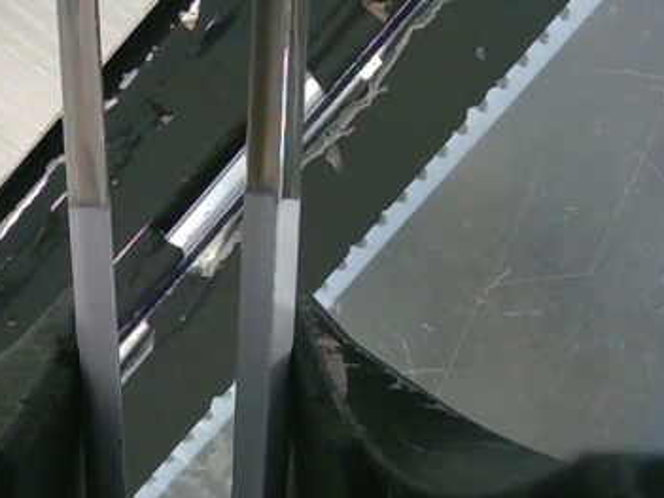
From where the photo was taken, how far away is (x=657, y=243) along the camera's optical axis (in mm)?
415

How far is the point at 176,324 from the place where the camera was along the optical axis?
276 millimetres

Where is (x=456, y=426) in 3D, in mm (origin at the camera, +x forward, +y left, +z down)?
(85, -12, 17)

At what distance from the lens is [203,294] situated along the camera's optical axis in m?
0.28

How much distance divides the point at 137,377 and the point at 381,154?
0.375ft

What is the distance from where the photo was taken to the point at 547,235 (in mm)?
366

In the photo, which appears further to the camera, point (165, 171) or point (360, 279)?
point (360, 279)

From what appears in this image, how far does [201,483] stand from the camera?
0.33 meters

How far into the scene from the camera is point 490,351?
0.39m

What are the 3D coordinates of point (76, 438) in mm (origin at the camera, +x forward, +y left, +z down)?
(100, 32, 24)

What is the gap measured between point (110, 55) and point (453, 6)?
0.385 feet

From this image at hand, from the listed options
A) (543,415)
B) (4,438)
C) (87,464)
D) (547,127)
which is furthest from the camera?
(543,415)

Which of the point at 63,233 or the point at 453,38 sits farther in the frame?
the point at 453,38

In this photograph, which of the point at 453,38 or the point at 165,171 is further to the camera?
the point at 453,38

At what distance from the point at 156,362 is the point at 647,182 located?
0.24 meters

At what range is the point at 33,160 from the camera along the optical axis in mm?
221

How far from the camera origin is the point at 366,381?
3.84 inches

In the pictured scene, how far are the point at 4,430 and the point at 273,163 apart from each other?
0.04 m

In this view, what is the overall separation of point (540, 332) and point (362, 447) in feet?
1.11

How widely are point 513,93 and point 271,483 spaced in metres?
0.23

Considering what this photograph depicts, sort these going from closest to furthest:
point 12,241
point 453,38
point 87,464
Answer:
1. point 87,464
2. point 12,241
3. point 453,38

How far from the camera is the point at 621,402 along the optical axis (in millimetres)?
478

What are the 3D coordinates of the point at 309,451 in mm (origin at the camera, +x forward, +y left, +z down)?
(96, 3, 23)
